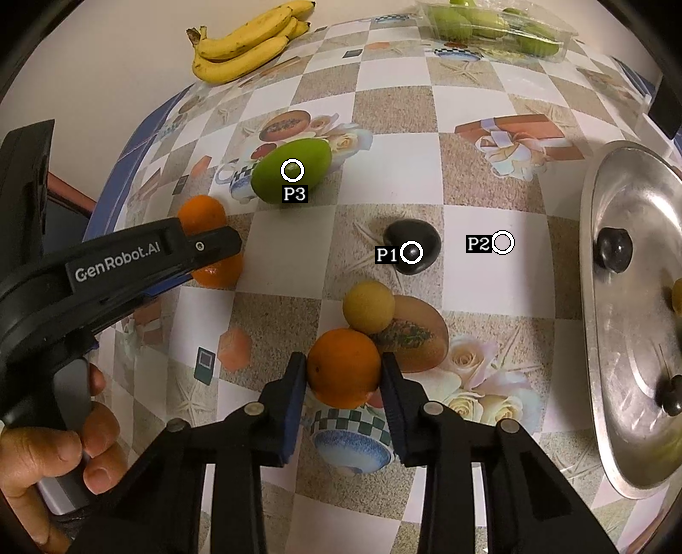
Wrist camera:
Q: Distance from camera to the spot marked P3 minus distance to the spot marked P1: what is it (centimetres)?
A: 2.7cm
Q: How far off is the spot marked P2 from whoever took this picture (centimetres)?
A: 11.9cm
